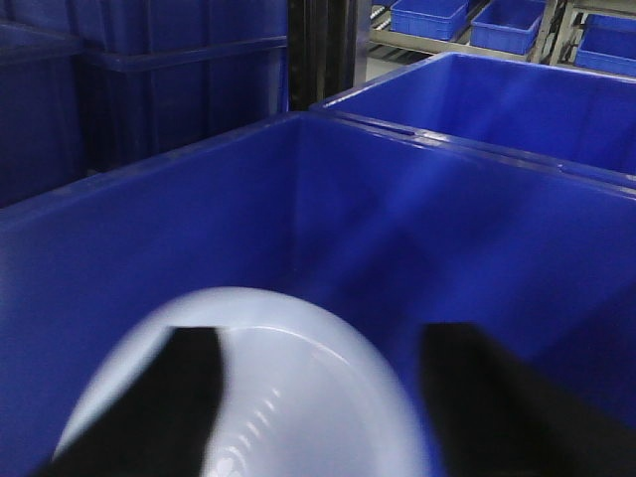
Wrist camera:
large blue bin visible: Y
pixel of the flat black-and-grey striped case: no flat black-and-grey striped case visible
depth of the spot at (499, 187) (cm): 38.9
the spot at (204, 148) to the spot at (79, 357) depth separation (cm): 5.4
